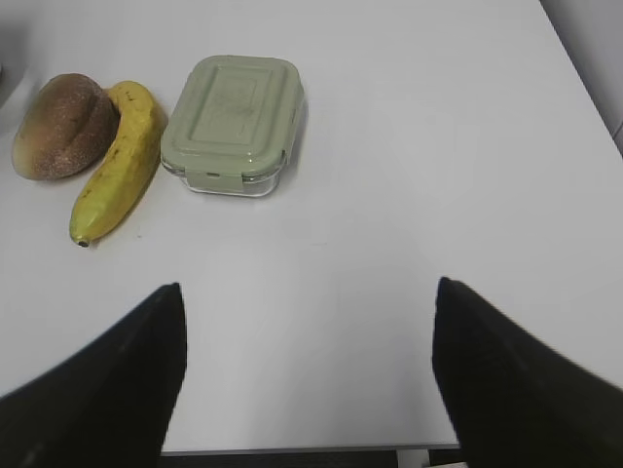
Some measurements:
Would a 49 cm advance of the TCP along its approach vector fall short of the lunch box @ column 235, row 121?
No
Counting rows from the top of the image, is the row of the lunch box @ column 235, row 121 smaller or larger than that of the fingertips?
Smaller
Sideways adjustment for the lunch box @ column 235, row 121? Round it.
Left: 6 cm
